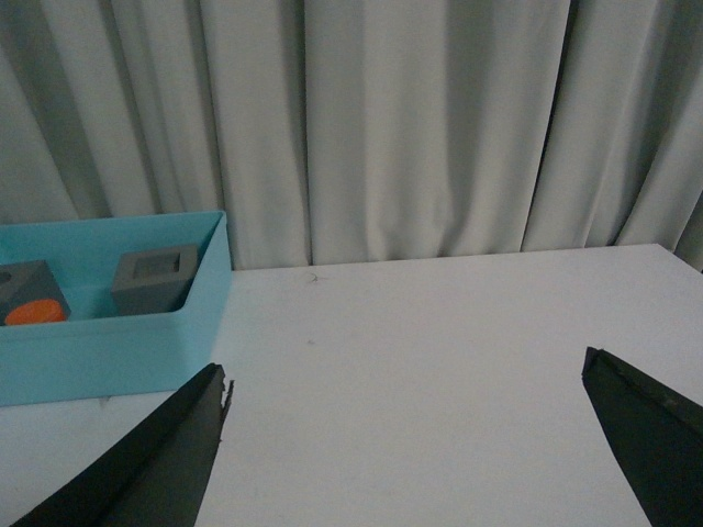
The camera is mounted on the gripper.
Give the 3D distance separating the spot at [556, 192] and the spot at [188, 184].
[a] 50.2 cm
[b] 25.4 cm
a
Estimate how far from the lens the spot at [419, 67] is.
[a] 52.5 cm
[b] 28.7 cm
a
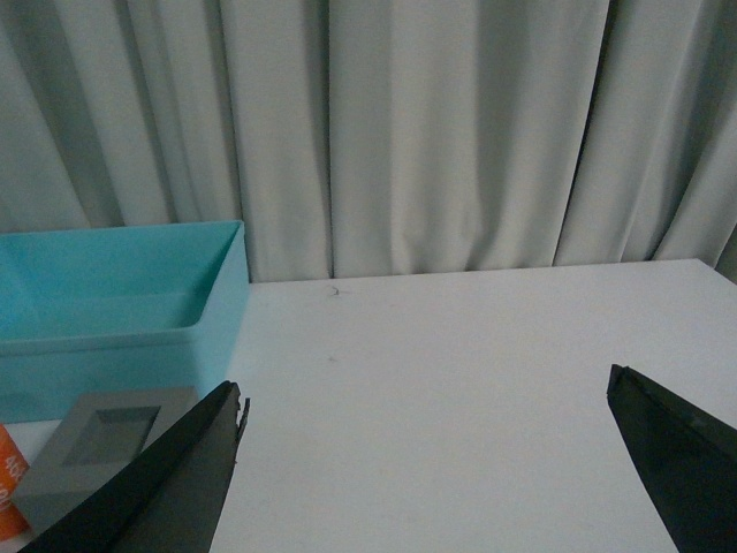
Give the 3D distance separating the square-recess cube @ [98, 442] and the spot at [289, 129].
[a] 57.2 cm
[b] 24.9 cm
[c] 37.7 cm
c
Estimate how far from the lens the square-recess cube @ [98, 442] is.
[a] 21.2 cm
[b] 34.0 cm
b
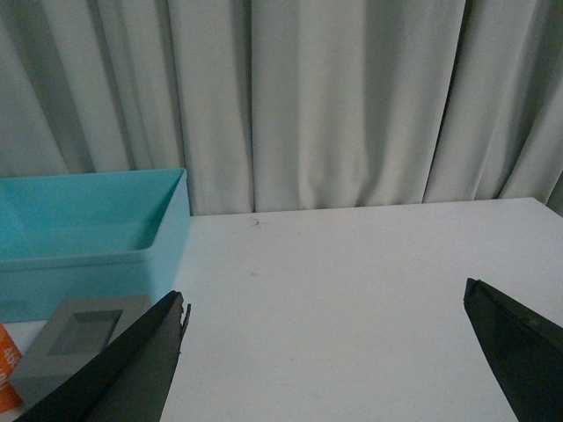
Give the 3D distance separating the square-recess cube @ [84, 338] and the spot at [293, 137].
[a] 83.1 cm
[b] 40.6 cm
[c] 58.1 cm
b
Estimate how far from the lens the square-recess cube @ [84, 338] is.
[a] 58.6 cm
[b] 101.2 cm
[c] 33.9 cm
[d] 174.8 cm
c
